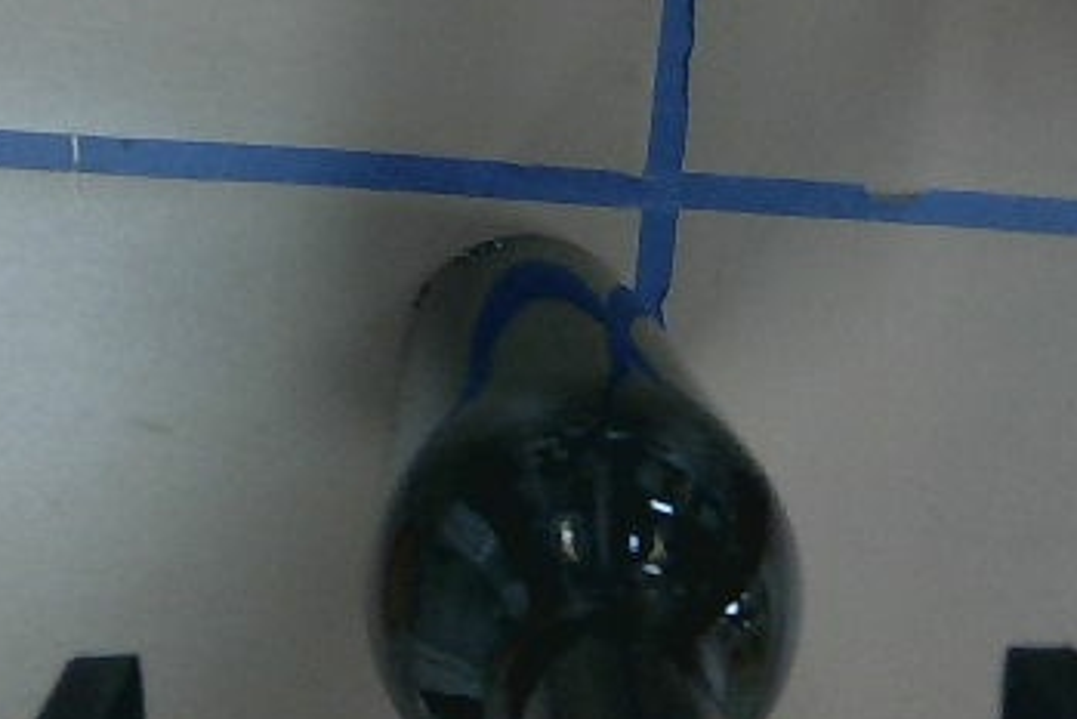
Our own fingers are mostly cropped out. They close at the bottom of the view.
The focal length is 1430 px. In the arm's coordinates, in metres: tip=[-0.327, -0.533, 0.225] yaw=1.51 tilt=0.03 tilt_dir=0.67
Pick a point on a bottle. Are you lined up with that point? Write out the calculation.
Bottle: pixel (584, 600)
Going straight down, the gripper lands at: (527, 508)
Gap right in the image ≈ 0.008 m
Gap up in the image ≈ -0.010 m
Image right, in the arm's axes = (cos(yaw), sin(yaw)) = (cos(1.51), sin(1.51)) = (0.061, 0.998)
Image up, in the arm's axes = (-sin(yaw), cos(yaw)) = (-0.998, 0.061)
Move = gap right × image right + gap up × image up = 0.008 × (0.061, 0.998) + (-0.010) × (-0.998, 0.061) = (0.010, 0.007) m
New position = tip + move = (-0.327, -0.533) + (0.010, 0.007) = (-0.317, -0.526) m
Length of the move = √(0.010² + 0.007²) = 0.012 m
Lined up (within 0.02 m)? 0.012 < 0.02, so yes
